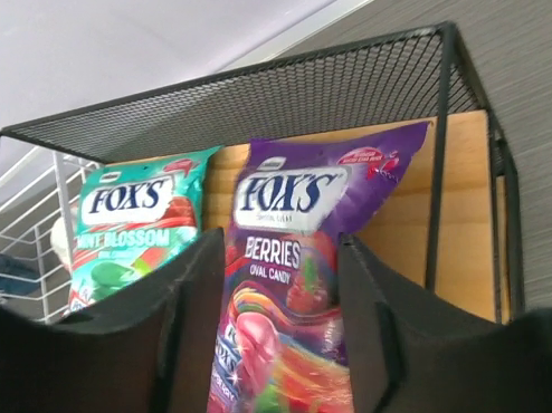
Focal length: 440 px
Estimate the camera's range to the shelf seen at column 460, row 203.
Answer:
About 0.202 metres.
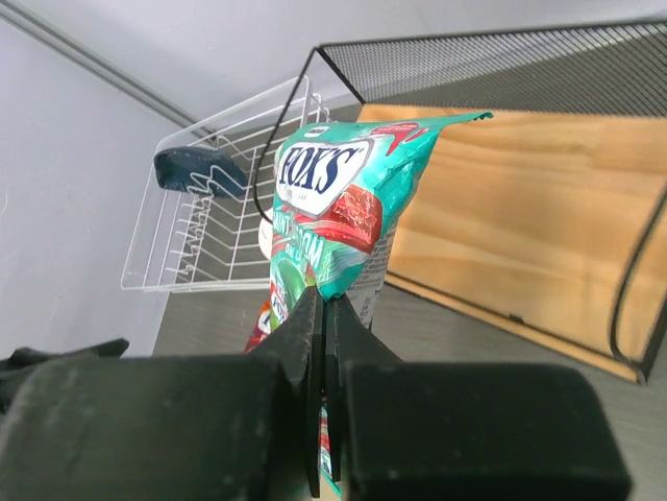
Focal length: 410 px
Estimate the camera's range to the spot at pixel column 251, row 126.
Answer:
About 0.818 metres.
